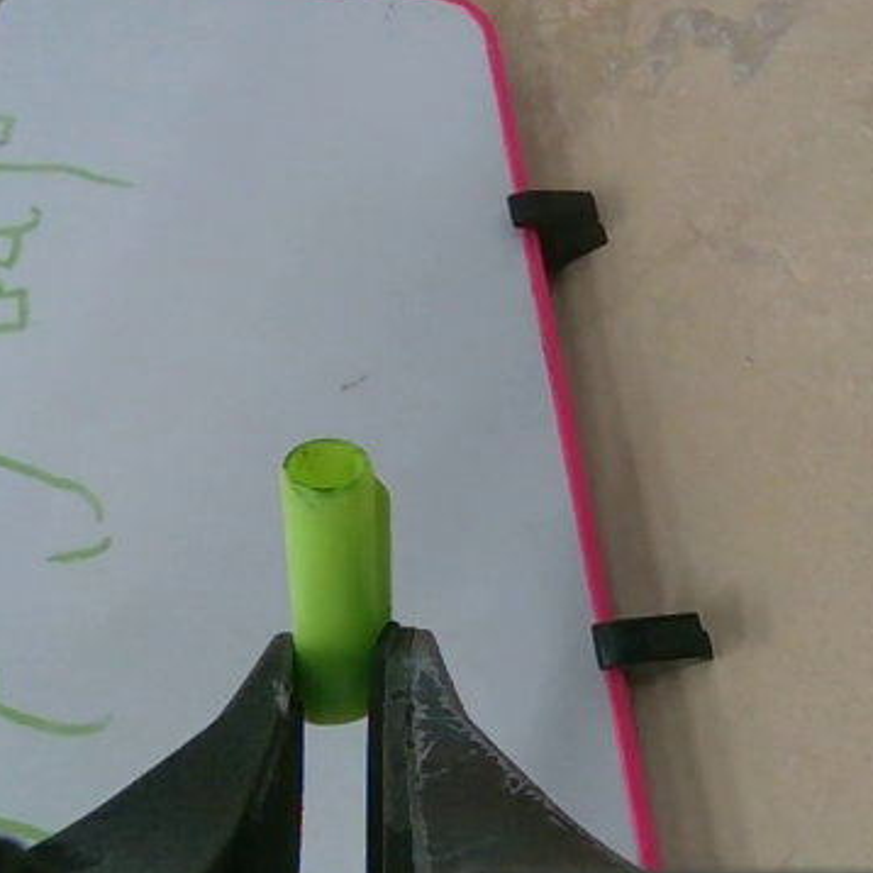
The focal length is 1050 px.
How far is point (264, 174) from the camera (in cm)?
35.6
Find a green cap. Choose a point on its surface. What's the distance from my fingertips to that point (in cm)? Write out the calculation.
Where the fingertips would meet: at (363, 660), depth ≈ 14.8 cm
Green cap: at (335, 579), depth ≈ 12.7 cm
Forward = object depth - fingertip depth = 12.7 - 14.8 = -2.1 cm
Right of the fingertips ≈ -0.2 cm
Down from the fingertips ≈ -1.3 cm
Total distance = √(forward² + right² + down²) = √((-2.1)² + (-0.2)² + (-1.3)²) = 2.5 cm
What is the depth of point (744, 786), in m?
0.297
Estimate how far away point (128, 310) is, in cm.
32.2
